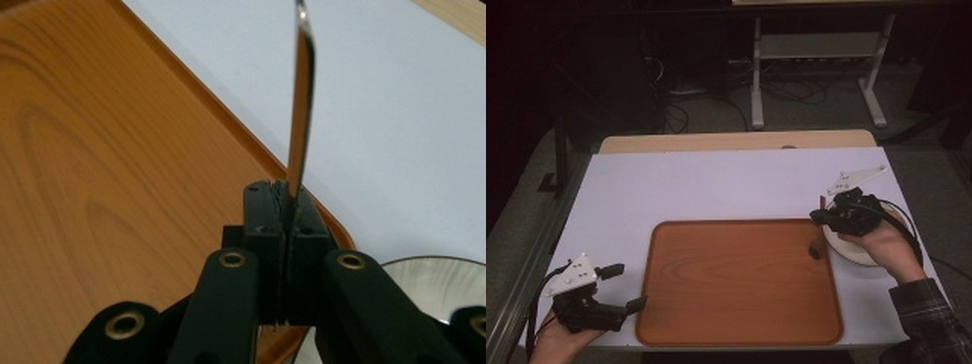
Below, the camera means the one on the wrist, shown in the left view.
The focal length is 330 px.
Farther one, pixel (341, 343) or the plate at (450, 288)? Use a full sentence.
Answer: Between the plate at (450, 288) and pixel (341, 343), the one that lies farther from the camera is the plate at (450, 288).
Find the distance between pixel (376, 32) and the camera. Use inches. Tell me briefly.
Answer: Measured from the camera, pixel (376, 32) is 12.2 in away.
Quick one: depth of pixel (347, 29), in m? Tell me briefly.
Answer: The distance between the lens and pixel (347, 29) is 0.311 m.
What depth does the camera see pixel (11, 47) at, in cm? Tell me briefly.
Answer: From the lens, pixel (11, 47) is about 28.5 cm away.
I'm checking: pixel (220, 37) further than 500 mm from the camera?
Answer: No
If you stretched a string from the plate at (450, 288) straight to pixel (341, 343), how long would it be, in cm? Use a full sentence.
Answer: As the crow flies, the plate at (450, 288) to pixel (341, 343) is 15.8 cm.
